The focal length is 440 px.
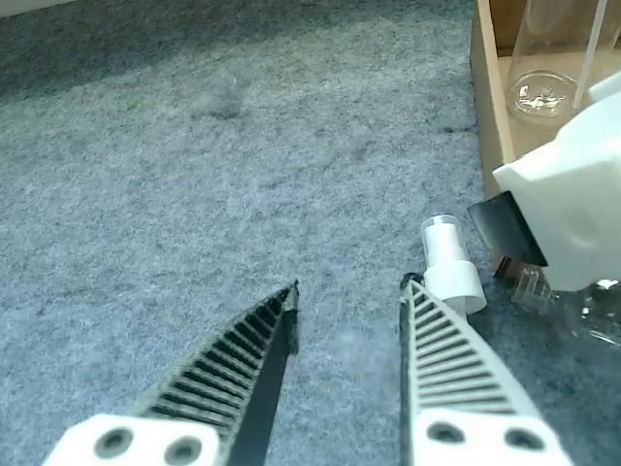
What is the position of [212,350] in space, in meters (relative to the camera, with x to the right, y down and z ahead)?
(-0.022, 0.027, 0.098)

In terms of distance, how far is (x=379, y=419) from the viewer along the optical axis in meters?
0.175

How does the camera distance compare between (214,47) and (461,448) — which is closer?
(461,448)

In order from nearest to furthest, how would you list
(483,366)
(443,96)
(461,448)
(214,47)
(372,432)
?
(461,448) < (483,366) < (372,432) < (443,96) < (214,47)

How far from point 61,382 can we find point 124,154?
14.0 centimetres

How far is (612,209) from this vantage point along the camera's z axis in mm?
99

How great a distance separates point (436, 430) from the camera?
0.074 m

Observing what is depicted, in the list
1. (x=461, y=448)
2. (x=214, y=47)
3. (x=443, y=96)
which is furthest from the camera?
(x=214, y=47)

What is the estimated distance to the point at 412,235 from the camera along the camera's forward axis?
0.213 metres

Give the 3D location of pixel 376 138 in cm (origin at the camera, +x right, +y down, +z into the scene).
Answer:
(3.8, -5.3, 24.9)

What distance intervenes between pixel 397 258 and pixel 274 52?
17.9 cm

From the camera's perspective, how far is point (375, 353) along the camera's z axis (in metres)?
0.188

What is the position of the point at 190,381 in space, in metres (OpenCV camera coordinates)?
(-0.024, 0.031, 0.090)

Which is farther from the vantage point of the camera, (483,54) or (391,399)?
(483,54)

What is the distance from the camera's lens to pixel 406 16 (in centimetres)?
29.9

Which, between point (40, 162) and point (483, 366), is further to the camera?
point (40, 162)

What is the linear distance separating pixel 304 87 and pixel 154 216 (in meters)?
0.123

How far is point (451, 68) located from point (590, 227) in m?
0.188

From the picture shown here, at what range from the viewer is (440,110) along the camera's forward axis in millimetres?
251

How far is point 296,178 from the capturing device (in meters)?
0.244

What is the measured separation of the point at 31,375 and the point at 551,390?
9.12 inches

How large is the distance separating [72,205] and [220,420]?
0.747 feet

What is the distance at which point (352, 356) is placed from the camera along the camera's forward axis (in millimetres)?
189
